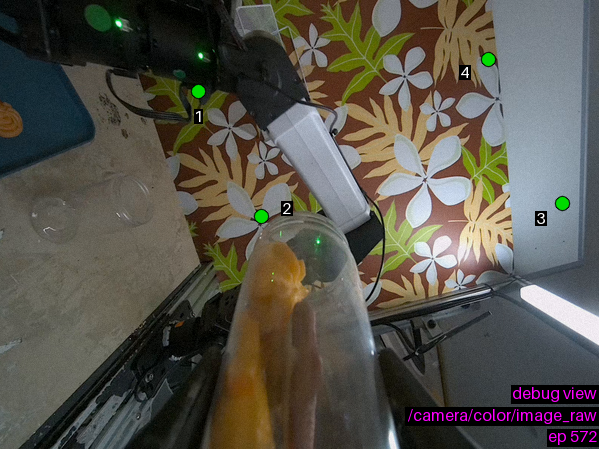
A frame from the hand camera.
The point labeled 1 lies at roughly 24.2 cm from the camera.
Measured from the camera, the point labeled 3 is 78.8 cm away.
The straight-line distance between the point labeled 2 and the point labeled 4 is 74.5 cm.
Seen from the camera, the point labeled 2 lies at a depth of 76.6 cm.
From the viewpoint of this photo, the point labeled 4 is 67.3 cm away.
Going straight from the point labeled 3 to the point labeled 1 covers 107.6 cm.
